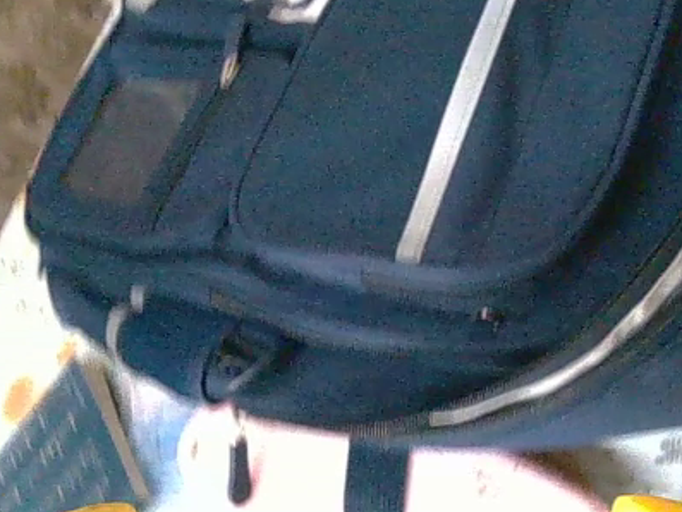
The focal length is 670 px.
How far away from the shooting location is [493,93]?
0.239 m

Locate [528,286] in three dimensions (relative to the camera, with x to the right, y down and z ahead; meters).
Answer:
(0.062, 0.010, 0.220)

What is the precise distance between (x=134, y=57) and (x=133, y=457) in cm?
23.6

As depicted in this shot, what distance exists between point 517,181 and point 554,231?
22mm

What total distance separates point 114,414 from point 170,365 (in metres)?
0.117

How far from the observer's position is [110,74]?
1.363ft

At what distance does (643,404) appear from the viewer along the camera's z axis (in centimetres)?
19.9

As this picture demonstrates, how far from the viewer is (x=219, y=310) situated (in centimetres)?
31.1

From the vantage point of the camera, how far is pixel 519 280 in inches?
8.57

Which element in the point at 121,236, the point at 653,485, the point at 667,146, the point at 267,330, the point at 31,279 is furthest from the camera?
the point at 31,279

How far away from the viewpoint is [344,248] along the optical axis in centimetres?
24.7

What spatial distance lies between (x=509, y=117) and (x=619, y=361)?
0.304ft

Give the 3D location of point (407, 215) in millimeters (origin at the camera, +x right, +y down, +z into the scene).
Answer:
(24, -14, 237)

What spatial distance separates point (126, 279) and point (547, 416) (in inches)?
9.37

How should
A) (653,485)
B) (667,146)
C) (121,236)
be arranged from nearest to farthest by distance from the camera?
(667,146), (653,485), (121,236)

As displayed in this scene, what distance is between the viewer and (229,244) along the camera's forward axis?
308 mm

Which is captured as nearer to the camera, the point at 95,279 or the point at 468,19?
the point at 468,19

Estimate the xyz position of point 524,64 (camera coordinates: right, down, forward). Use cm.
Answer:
(6.6, -6.8, 23.8)

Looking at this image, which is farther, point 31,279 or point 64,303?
point 31,279

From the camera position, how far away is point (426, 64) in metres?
0.266

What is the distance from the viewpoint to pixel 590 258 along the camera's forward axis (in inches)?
8.57

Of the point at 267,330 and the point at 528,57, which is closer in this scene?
the point at 528,57

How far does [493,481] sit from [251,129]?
19.4 centimetres
